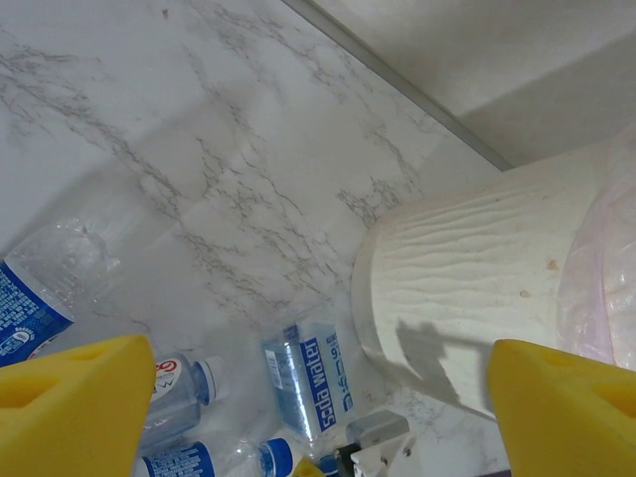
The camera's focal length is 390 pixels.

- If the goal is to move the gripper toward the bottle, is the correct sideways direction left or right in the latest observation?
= left
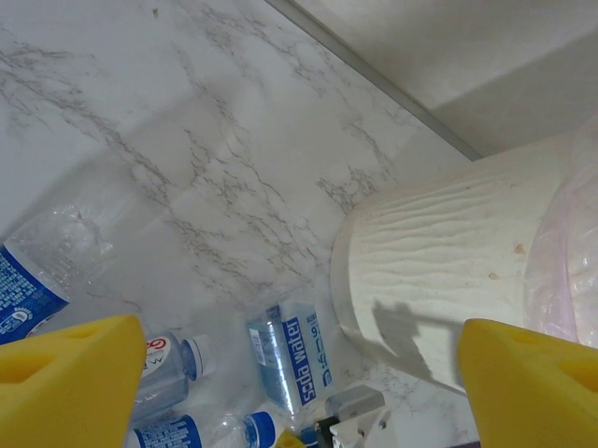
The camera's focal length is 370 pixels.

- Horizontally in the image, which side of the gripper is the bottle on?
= left
